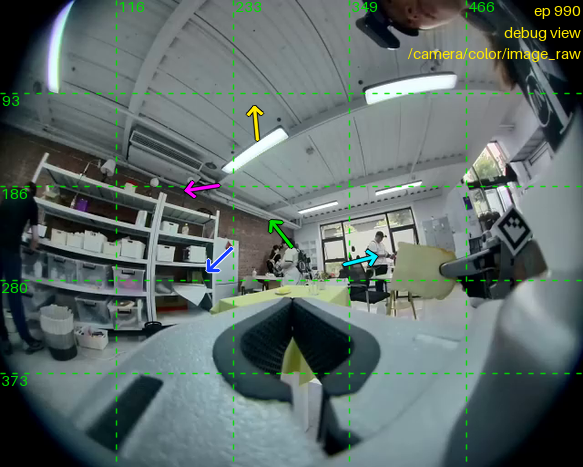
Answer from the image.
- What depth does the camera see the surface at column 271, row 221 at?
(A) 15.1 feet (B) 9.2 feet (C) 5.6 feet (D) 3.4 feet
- A
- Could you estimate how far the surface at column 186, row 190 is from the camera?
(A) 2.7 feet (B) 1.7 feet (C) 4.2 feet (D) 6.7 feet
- D
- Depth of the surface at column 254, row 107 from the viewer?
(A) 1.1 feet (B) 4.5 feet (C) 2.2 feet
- B
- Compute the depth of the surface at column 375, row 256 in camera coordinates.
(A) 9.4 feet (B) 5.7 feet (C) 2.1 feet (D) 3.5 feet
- A
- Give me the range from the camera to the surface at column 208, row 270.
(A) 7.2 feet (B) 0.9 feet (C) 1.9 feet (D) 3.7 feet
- A
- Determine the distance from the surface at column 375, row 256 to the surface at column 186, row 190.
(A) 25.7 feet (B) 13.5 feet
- B
